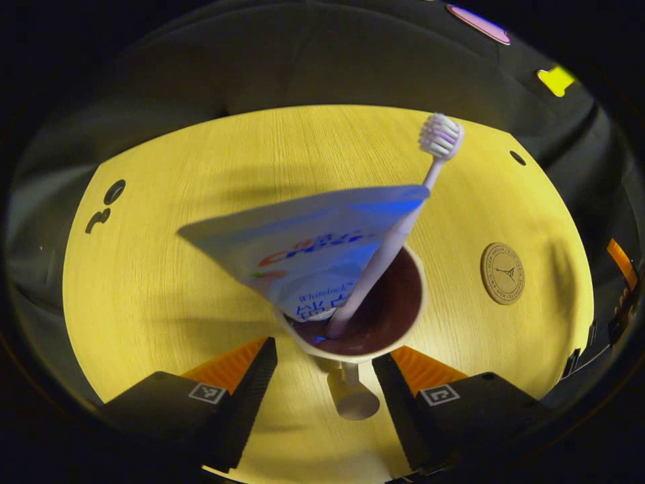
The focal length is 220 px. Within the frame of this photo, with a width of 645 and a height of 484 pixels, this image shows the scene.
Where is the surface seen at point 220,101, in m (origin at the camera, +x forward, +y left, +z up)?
(0.238, 0.161, 0.250)

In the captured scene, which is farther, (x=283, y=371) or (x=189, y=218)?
(x=189, y=218)

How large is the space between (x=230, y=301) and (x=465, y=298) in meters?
0.241

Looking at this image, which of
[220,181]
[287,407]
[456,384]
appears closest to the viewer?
[456,384]

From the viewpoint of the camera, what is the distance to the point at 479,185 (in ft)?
0.857

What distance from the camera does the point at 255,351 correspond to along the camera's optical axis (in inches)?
4.55

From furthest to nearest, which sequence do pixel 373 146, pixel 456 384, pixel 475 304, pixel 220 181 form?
pixel 373 146 → pixel 220 181 → pixel 475 304 → pixel 456 384

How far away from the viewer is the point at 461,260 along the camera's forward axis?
208 mm

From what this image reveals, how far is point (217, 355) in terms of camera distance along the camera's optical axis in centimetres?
15.4

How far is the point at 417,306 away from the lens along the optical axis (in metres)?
0.096

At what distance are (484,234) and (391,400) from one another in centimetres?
25.1

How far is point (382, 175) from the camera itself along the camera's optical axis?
0.817ft

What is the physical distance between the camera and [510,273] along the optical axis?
0.658 ft

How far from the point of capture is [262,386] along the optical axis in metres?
0.097

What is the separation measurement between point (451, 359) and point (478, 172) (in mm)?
321

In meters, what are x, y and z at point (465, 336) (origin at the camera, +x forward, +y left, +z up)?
(0.172, -0.153, -0.114)

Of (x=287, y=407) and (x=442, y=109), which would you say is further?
(x=442, y=109)

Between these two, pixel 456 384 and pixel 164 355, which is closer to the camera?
pixel 456 384

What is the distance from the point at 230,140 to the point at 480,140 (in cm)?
48.7

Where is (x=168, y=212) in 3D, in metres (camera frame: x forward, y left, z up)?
(0.211, 0.187, 0.042)

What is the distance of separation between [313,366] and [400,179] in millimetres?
253

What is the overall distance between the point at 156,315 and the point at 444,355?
0.300 metres

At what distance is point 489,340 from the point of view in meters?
0.168
